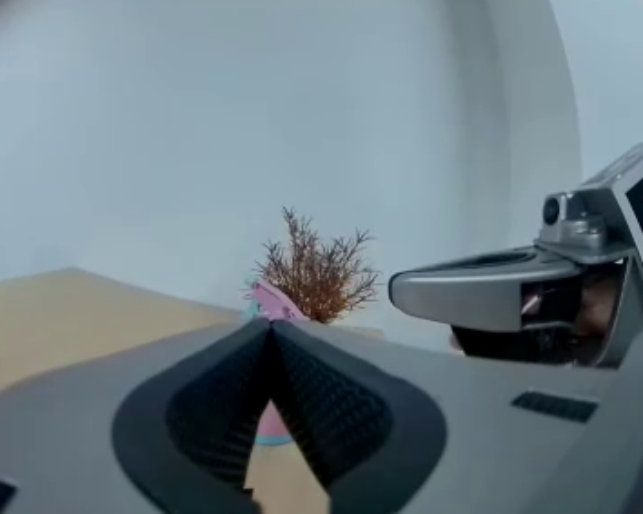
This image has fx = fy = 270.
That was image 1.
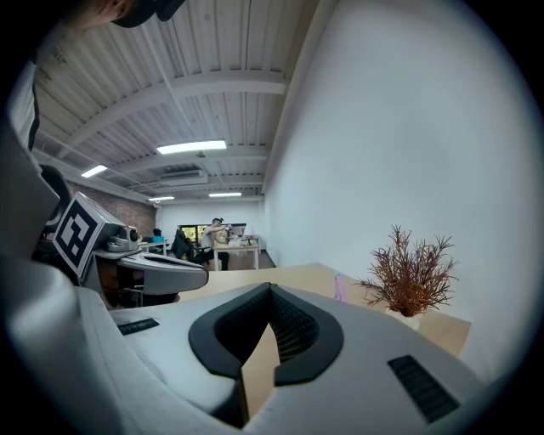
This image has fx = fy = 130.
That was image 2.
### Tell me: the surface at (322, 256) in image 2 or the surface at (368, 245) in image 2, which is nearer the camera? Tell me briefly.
Should be the surface at (368, 245) in image 2.

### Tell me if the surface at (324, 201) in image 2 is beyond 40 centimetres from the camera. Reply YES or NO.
YES

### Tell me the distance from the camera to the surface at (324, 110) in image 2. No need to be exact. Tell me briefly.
Depth: 88 centimetres.

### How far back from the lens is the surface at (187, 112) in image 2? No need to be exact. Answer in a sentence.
That's 189 centimetres.

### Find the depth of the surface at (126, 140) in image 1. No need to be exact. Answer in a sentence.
Its depth is about 74 centimetres.

